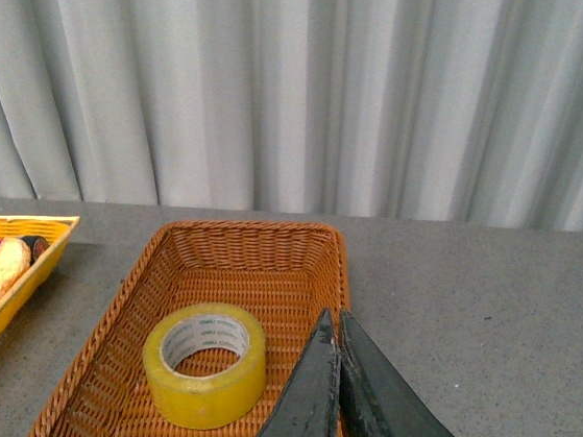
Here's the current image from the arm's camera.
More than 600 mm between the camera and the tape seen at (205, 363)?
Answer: No
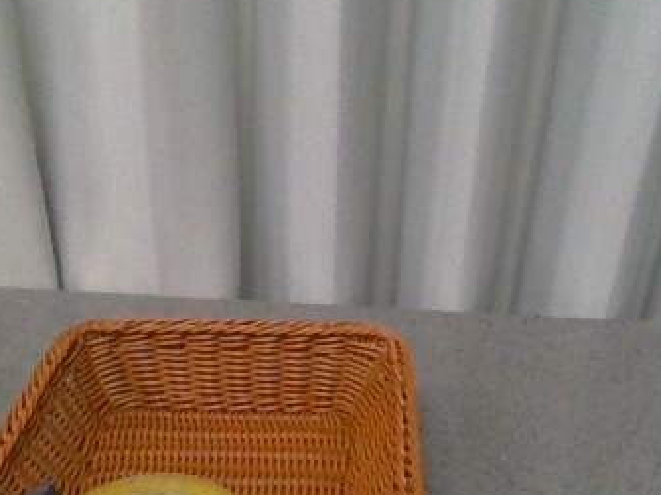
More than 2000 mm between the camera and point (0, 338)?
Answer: No
